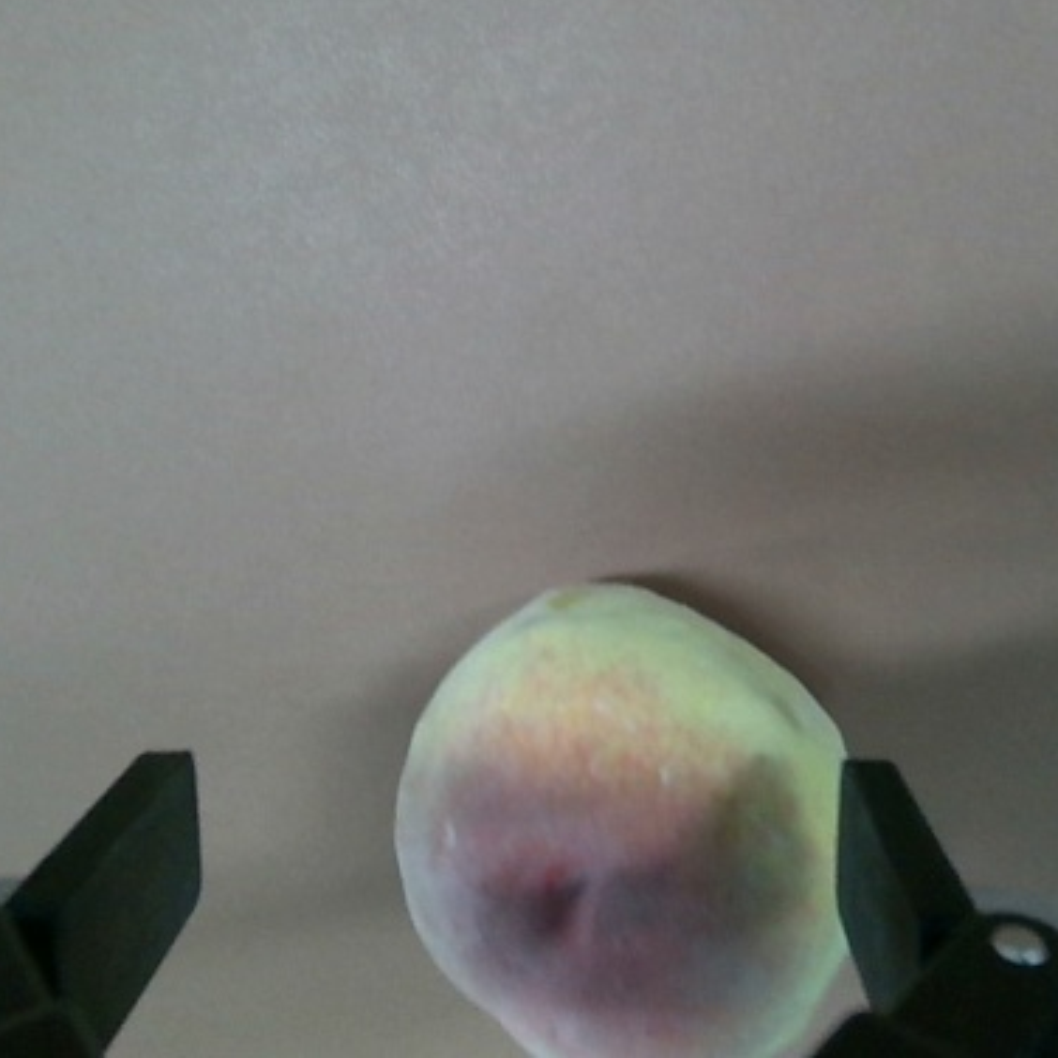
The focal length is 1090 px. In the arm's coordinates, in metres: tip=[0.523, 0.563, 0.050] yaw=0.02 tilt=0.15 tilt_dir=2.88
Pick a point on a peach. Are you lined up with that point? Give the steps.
Peach: at (620, 820)
Going straight down, the gripper lands at: (526, 783)
Gap right in the picture: about 0.015 m
Gap up in the picture: about -0.003 m
Picture right, in the arm's axes = (cos(yaw), sin(yaw)) = (cos(0.02), sin(0.02)) = (1.000, 0.020)
Picture up, in the arm's axes = (-sin(yaw), cos(yaw)) = (-0.020, 1.000)
Move = gap right * picture right + gap up * picture up = 0.015 * (1.000, 0.020) + (-0.003) * (-0.020, 1.000) = (0.015, -0.003) m
New position = tip + move = (0.523, 0.563) + (0.015, -0.003) = (0.538, 0.560) m
Distance to move = sqrt(0.015^2 + (-0.003)^2) = 0.015 m
Lined up (within 0.02 m)? 0.015 < 0.02, so yes
